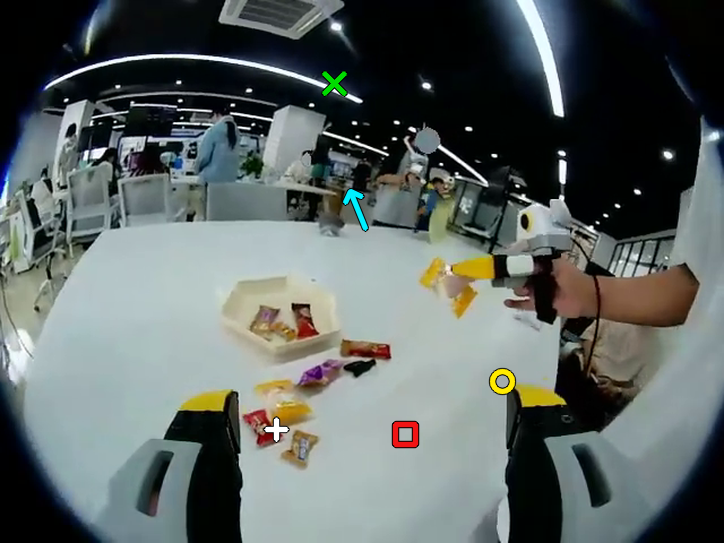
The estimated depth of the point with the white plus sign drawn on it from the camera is 8 inches.
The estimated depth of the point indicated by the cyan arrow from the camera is 195 inches.
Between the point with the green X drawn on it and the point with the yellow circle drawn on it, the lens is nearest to the point with the yellow circle drawn on it.
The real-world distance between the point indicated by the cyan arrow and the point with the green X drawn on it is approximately 95 inches.
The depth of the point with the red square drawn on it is 10 inches.
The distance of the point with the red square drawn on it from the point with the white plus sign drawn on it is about 6 inches.
